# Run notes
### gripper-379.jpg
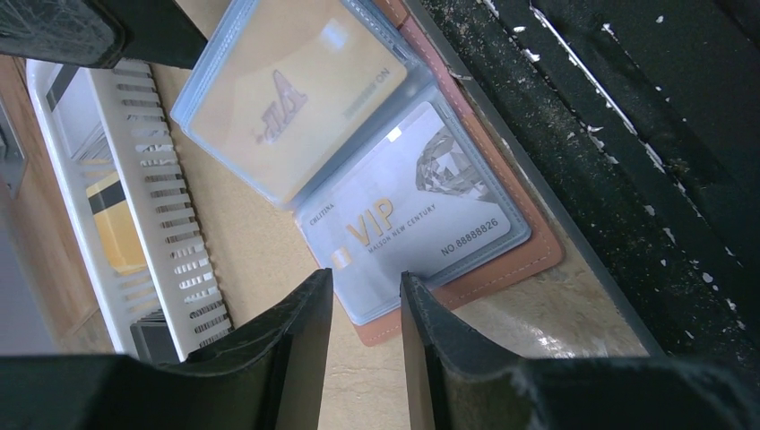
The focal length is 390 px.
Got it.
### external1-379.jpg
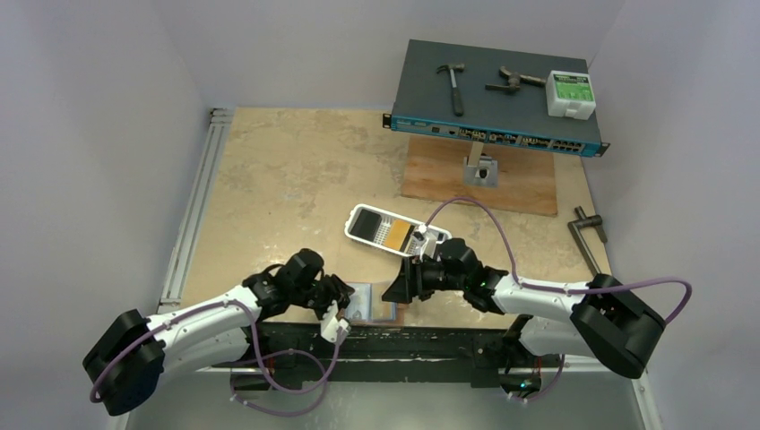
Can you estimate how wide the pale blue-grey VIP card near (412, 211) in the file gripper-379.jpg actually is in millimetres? I'd estimate 61 millimetres.
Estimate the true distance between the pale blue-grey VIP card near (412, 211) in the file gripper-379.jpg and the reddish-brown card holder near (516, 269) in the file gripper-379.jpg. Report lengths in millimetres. It comes to 43 millimetres.
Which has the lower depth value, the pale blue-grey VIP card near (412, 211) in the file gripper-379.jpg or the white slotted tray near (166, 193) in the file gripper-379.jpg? Going with the pale blue-grey VIP card.
